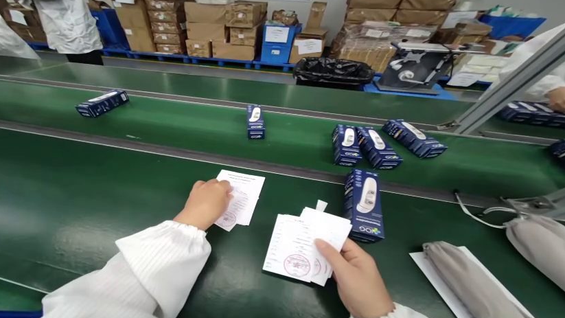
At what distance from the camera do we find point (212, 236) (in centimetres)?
36.5

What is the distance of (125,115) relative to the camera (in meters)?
0.619

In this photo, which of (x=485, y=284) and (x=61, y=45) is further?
(x=61, y=45)

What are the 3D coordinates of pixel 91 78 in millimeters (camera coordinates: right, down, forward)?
(-1575, -890, 1522)

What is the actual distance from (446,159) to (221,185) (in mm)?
643

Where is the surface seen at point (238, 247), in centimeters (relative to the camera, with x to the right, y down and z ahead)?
(-7.6, 19.8, 36.2)

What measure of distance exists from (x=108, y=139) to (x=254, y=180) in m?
0.406

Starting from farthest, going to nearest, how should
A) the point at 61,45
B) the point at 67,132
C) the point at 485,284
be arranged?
1. the point at 61,45
2. the point at 67,132
3. the point at 485,284

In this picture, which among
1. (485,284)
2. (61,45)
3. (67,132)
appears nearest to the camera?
(485,284)

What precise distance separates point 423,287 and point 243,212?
306 mm

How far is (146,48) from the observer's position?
308.7cm

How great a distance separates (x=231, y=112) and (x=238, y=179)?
34.2 centimetres

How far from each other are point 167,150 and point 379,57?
346.3cm

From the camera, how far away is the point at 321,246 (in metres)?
0.321

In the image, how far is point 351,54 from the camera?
3.115 metres

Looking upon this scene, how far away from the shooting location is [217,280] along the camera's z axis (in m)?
0.319

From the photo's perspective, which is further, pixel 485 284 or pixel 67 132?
pixel 67 132

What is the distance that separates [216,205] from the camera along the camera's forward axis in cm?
32.6

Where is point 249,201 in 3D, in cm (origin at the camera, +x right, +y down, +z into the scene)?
(-6.7, 11.1, 42.5)

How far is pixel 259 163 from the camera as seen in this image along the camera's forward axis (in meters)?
0.500

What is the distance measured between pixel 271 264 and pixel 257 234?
0.077m

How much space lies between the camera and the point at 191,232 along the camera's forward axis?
269 millimetres
